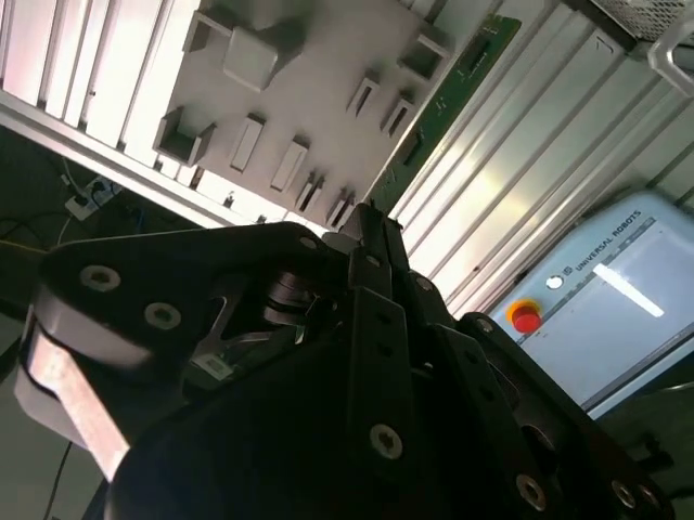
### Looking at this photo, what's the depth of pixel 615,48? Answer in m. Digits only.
0.367

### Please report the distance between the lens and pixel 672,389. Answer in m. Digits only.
1.802

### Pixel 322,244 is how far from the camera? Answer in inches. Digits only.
4.7

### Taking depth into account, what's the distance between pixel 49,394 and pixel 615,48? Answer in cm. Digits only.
45.7

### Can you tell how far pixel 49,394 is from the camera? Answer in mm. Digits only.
77

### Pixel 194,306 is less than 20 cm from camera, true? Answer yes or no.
Yes.

